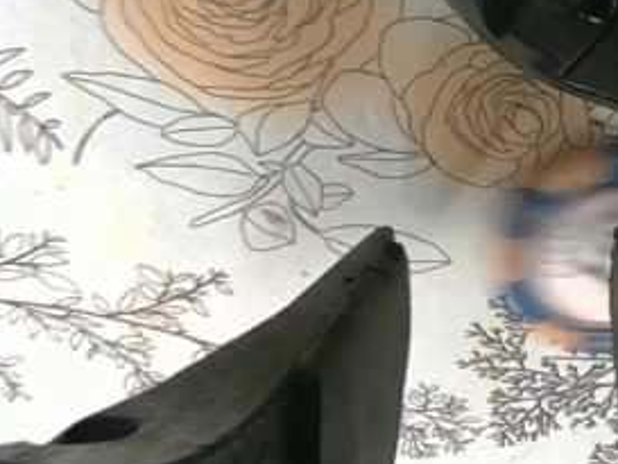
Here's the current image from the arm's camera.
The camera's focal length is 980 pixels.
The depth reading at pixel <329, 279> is 123mm.
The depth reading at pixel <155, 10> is 141mm.
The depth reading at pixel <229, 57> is 143mm.
